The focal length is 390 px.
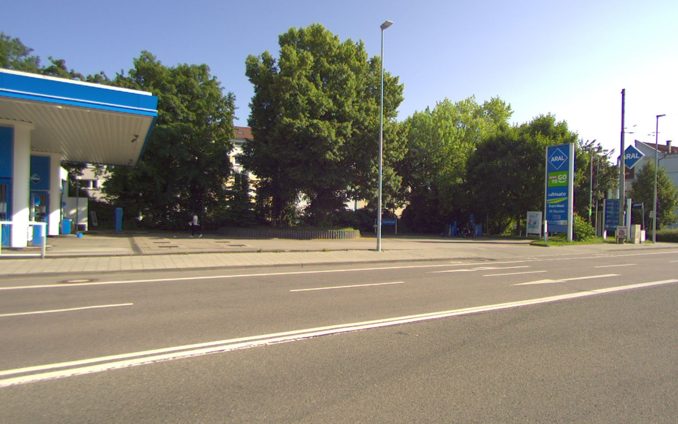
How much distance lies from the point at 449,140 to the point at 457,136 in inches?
192

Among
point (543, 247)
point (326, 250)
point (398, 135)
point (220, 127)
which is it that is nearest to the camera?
point (326, 250)

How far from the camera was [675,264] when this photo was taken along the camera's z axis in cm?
1385

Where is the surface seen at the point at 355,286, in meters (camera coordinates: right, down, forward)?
(0.36, 1.54, 8.43)

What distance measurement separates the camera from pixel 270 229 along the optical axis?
97.5ft

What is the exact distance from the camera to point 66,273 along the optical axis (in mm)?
9935

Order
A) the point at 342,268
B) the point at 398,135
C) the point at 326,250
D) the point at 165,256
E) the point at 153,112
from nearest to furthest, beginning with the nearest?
the point at 342,268 < the point at 165,256 < the point at 153,112 < the point at 326,250 < the point at 398,135

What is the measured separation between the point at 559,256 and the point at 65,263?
60.9ft

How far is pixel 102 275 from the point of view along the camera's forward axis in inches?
373

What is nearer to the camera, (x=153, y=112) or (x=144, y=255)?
(x=144, y=255)

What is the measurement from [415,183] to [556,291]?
40.2 meters

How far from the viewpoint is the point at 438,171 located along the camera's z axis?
136 ft

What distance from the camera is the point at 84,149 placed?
23143mm

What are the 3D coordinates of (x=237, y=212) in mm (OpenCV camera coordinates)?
(-7896, 54, 30468)

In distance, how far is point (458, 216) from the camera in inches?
1802

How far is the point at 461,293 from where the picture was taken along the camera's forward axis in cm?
766

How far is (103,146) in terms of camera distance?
21.9 m

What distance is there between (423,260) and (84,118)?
13970 millimetres

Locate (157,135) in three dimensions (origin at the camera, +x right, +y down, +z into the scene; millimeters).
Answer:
(-15022, -6087, 32487)

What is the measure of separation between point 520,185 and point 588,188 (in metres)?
6.07

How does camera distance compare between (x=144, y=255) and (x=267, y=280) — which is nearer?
(x=267, y=280)

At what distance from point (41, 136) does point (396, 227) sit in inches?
1294

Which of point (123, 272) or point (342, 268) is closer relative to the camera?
point (123, 272)
